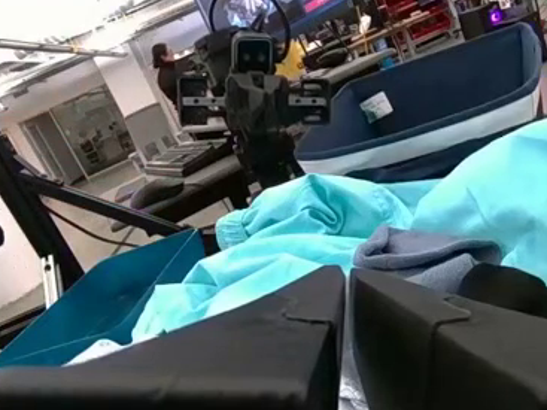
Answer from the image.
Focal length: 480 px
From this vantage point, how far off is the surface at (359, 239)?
395 millimetres
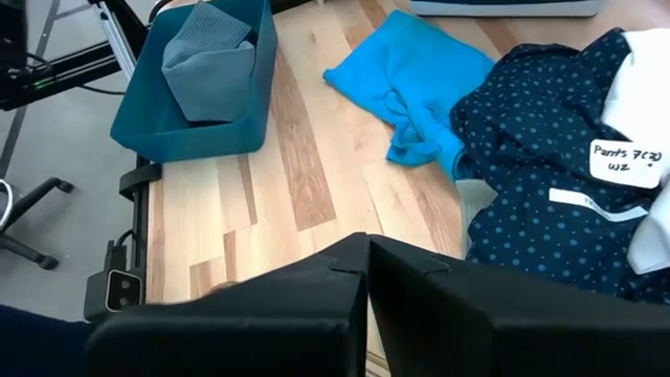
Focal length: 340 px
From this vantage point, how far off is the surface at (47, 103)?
2014 millimetres
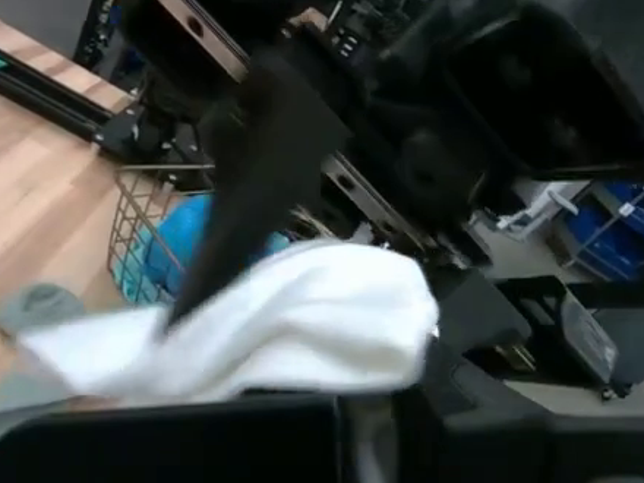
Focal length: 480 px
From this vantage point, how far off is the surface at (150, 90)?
633 millimetres
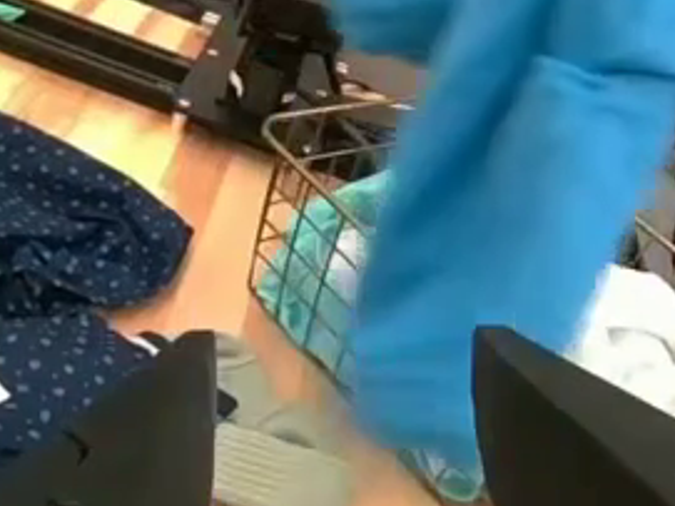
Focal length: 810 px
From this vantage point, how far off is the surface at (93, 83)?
658 millimetres
